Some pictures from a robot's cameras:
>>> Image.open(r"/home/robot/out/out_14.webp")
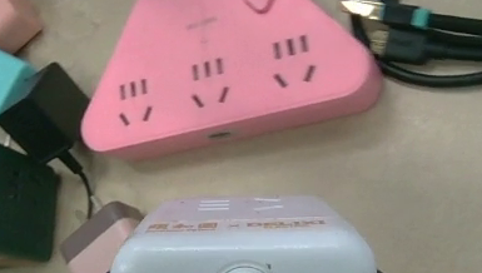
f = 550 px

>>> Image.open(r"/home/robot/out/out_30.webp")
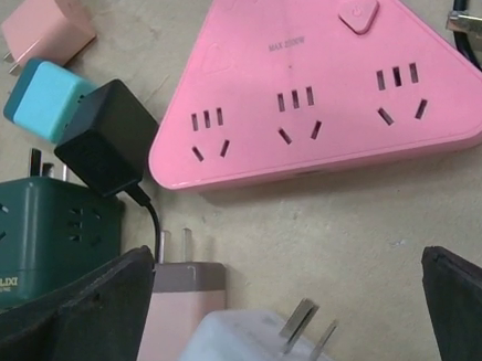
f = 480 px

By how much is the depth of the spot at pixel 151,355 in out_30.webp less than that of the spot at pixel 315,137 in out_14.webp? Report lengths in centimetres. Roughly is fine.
5 cm
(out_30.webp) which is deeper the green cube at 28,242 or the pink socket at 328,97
the green cube
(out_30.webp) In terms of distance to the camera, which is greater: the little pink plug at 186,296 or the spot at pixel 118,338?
the little pink plug at 186,296
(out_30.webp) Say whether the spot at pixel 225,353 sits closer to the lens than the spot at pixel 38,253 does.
yes
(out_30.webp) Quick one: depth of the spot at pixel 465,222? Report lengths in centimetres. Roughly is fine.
19 cm
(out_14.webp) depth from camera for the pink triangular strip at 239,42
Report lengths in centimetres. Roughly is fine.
26 cm
